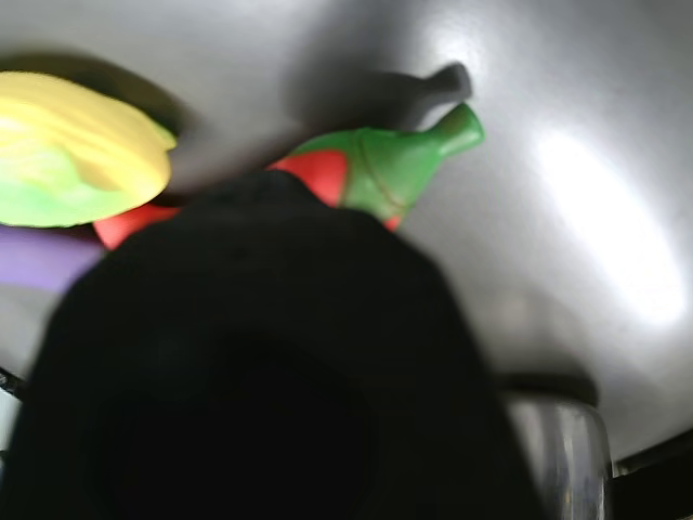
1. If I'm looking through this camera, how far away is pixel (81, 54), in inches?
Approximately 4.6 inches.
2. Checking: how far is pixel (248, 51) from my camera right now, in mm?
Depth: 116 millimetres.
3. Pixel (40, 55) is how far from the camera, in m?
The depth is 0.116 metres.
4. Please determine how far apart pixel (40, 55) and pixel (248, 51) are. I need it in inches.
Approximately 3.0 inches.
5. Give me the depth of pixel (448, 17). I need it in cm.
About 10.3 centimetres.
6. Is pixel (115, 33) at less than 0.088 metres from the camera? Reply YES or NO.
NO.
